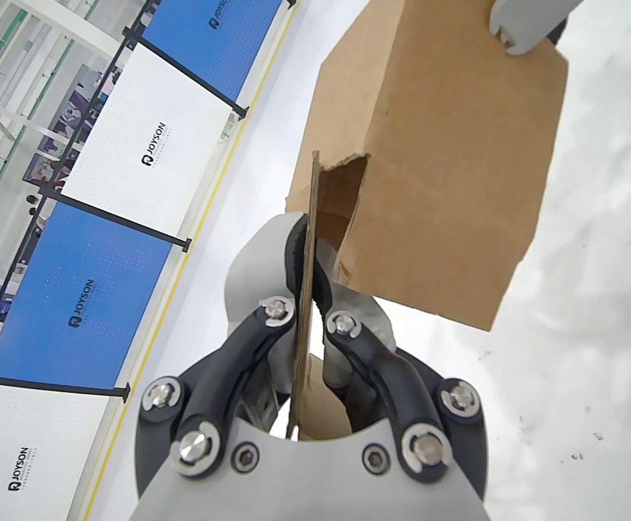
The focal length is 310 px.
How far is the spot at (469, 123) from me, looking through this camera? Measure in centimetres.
About 11.5 centimetres.

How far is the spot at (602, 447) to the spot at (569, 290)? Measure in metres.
Straight line: 0.113 metres.

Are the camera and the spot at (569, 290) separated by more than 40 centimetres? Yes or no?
no

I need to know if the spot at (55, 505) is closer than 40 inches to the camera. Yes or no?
no

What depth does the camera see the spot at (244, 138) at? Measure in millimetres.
Close to 2534 millimetres.

